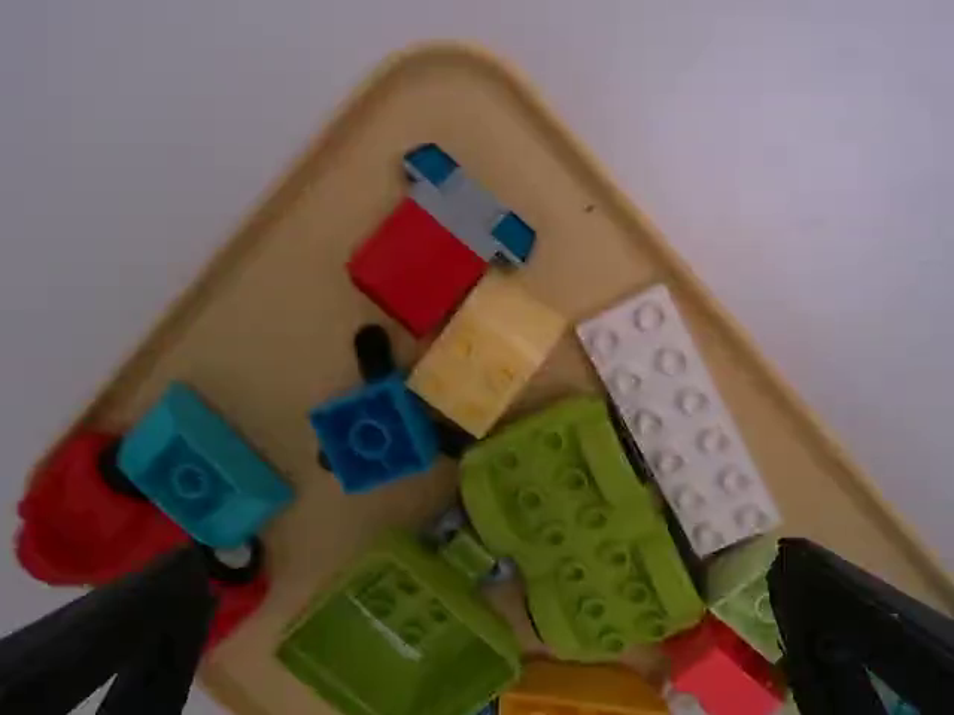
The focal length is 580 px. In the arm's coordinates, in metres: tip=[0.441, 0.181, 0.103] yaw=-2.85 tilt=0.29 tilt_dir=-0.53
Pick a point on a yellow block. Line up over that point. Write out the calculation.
Yellow block: pixel (501, 334)
Where the gripper would land: (557, 379)
Error right in the picture: about -0.016 m
Error up in the picture: about 0.019 m
Picture right, in the arm's axes = (cos(yaw), sin(yaw)) = (cos(-2.85), sin(-2.85)) = (-0.958, -0.287)
Picture up, in the arm's axes = (-sin(yaw), cos(yaw)) = (0.287, -0.958)
Move = error right * picture right + error up * picture up = -0.016 * (-0.958, -0.287) + 0.019 * (0.287, -0.958) = (0.021, -0.014) m
Target = tip + move = (0.441, 0.181) + (0.021, -0.014) = (0.462, 0.167) m
Distance to move = sqrt(0.021^2 + (-0.014)^2) = 0.025 m
Lined up before moving (within 0.02 m)? 0.025 >= 0.02, so no
